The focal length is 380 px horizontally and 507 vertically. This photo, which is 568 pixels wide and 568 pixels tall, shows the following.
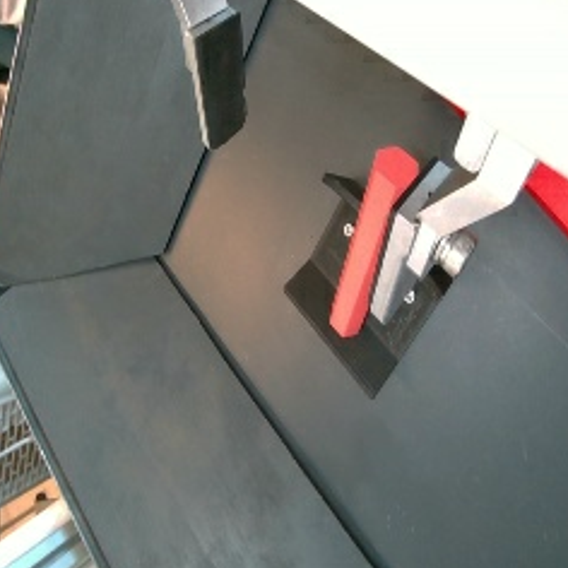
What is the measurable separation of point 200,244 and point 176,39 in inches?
7.10

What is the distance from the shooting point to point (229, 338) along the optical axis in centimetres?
47.2

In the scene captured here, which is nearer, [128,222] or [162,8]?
[162,8]

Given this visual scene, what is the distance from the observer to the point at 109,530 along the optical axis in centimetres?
39.9

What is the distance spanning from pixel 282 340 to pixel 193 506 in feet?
0.547

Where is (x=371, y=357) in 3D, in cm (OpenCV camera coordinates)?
(8.5, 5.3, 36.4)

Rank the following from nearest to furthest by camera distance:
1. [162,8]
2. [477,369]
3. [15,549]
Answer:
[477,369]
[162,8]
[15,549]

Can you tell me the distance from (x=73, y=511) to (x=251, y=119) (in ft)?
1.253

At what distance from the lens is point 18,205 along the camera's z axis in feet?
1.487

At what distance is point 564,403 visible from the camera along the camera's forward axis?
31.1cm

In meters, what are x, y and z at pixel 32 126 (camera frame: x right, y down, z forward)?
(-0.287, -0.135, 0.418)

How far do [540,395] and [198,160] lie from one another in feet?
1.305

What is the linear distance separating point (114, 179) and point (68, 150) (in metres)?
0.055

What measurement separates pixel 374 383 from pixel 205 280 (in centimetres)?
23.8

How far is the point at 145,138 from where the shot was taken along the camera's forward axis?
0.441 meters

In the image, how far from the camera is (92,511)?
40.5 cm

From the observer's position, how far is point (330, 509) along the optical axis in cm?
41.9

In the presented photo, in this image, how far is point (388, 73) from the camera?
13.88 inches

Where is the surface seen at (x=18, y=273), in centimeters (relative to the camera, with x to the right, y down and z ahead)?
(-35.2, -1.1, 48.8)

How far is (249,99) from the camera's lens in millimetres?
427

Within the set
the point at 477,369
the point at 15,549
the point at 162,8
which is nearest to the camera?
the point at 477,369

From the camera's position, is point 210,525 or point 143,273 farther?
point 143,273

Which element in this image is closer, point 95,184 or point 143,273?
point 95,184
